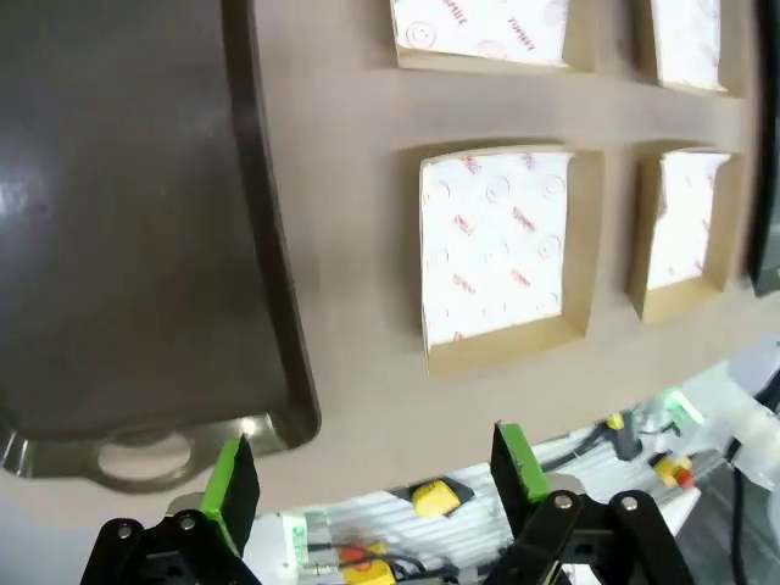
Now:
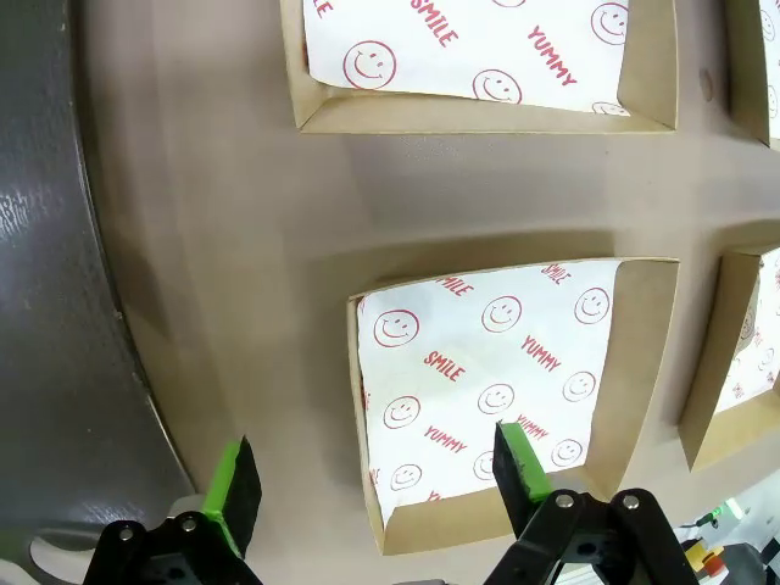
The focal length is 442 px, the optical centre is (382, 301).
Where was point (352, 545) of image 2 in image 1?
[397, 389]
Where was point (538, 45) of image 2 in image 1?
[513, 27]
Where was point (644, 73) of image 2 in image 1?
[576, 42]
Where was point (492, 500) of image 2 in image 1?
[500, 337]
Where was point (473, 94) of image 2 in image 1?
[478, 54]
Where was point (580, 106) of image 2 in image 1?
[538, 62]
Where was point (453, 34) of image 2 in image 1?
[466, 20]
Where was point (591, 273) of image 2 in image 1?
[551, 164]
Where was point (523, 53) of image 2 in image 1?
[505, 31]
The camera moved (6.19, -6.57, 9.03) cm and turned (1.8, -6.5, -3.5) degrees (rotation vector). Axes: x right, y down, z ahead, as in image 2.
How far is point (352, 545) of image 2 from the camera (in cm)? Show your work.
Match in image 1: (397, 389)
Lens distortion: too large to triangulate
Depth ≈ 23.6 cm
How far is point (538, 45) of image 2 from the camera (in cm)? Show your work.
Match in image 1: (513, 27)
Lens distortion: too large to triangulate
Depth ≈ 13.9 cm
